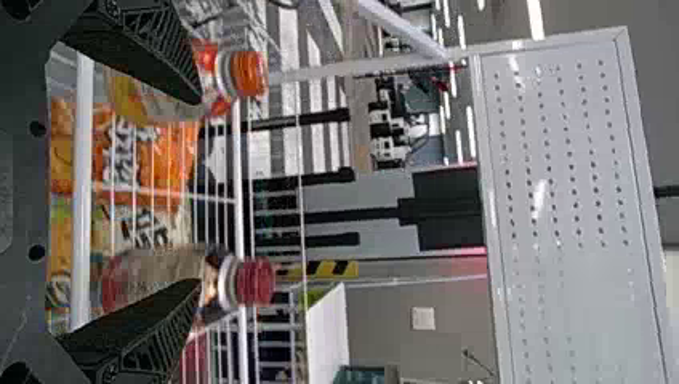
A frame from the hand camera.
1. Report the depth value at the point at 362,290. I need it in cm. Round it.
210 cm
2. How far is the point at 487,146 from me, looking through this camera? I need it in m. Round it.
0.44 m
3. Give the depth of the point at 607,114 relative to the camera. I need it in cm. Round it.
43 cm
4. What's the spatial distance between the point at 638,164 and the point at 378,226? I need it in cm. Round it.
178 cm
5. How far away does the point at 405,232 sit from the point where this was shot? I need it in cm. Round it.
213 cm
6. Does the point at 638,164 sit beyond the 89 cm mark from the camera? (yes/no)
No
